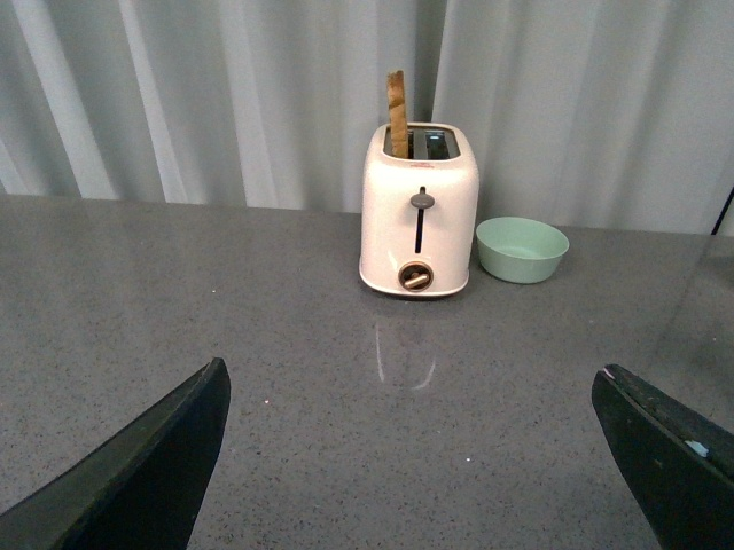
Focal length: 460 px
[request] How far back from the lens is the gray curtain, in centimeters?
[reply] 65.6
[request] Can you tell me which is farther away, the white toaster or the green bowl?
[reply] green bowl
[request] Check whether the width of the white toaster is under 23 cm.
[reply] yes
